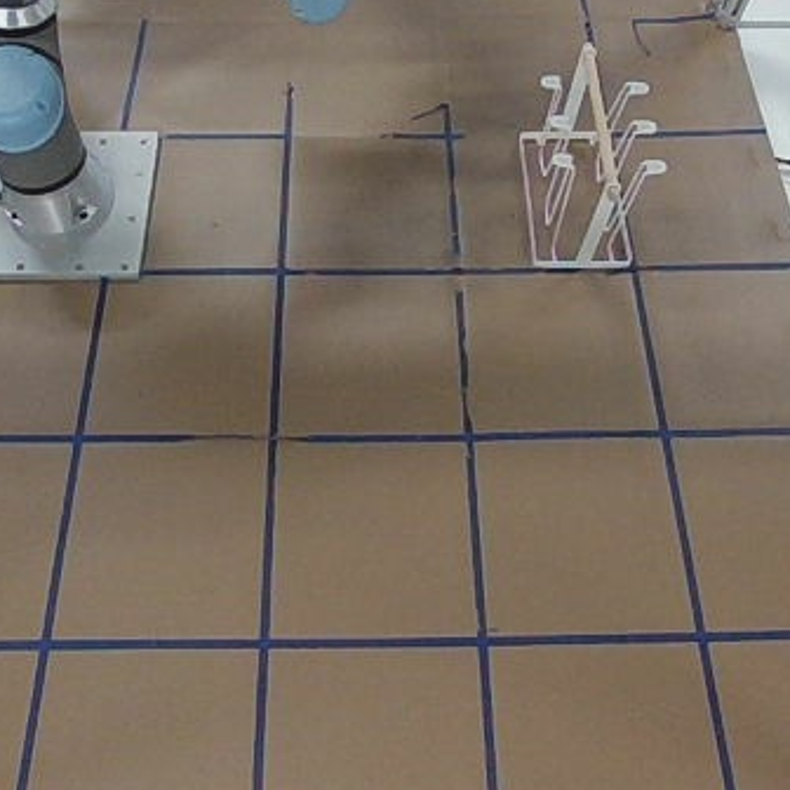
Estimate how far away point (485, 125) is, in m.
1.305
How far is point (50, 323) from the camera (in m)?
1.145
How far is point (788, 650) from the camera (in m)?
0.932
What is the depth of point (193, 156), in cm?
128.4
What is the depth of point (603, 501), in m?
1.019
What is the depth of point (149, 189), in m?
1.233
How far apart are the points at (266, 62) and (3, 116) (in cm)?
48.0
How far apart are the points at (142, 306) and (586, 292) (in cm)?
59.3
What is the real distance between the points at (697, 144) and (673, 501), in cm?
55.3
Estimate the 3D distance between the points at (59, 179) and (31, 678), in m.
0.594
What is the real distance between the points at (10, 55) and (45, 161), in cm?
13.0
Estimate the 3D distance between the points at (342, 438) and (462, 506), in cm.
16.5
